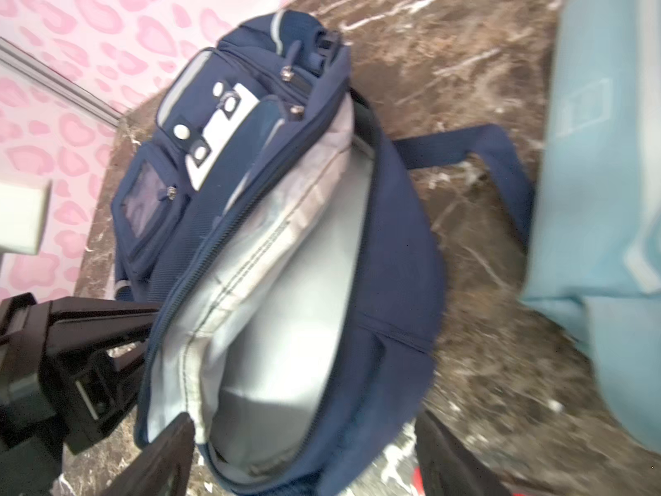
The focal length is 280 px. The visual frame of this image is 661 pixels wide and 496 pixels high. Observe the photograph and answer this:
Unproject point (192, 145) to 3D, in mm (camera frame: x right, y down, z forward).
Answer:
(-161, -112, 308)

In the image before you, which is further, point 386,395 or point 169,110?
point 169,110

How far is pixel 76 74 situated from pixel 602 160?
2.837 feet

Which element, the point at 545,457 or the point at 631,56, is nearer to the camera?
the point at 631,56

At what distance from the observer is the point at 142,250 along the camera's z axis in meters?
0.32

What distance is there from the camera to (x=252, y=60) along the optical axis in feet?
0.98

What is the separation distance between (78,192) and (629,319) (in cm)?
88.2

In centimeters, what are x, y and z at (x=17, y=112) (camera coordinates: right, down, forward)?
(-65.4, -26.5, 51.3)

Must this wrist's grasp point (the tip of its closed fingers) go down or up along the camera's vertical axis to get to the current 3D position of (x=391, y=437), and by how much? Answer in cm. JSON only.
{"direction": "down", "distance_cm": 4.8}

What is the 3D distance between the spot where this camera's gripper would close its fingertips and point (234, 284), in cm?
5.7

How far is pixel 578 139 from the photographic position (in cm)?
16.0

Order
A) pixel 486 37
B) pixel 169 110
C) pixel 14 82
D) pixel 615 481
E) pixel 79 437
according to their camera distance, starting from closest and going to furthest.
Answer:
pixel 79 437 < pixel 615 481 < pixel 486 37 < pixel 169 110 < pixel 14 82

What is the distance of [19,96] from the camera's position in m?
0.52

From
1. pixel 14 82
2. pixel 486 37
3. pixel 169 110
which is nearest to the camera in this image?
pixel 486 37

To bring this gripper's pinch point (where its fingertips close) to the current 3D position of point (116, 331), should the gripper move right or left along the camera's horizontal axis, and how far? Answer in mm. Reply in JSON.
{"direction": "left", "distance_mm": 103}

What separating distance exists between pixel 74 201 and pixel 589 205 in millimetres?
862

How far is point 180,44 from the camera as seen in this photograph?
49.2 cm

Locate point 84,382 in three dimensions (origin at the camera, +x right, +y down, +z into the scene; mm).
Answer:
(-124, 63, 126)

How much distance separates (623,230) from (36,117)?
2.981 ft

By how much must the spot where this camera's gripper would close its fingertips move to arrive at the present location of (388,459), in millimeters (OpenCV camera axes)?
(51, 89, 107)

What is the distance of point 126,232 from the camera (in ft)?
1.12

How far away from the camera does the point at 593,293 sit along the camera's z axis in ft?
0.48

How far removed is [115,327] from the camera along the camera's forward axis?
13.9 cm

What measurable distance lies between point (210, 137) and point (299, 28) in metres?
0.14

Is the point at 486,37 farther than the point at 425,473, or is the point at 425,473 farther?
the point at 486,37

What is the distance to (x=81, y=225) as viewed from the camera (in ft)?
1.99

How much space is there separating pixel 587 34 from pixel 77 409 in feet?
1.07
